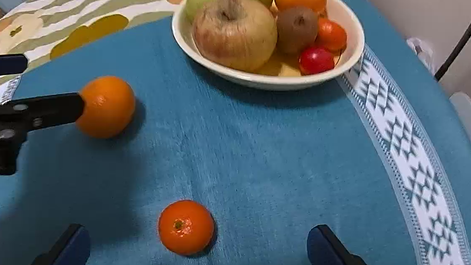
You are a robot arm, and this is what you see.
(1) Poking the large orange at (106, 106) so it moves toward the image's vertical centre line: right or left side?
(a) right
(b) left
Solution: b
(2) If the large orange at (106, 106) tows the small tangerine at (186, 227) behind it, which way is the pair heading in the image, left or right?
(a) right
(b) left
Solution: b
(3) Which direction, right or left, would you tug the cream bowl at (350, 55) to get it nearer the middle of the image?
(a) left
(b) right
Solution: a
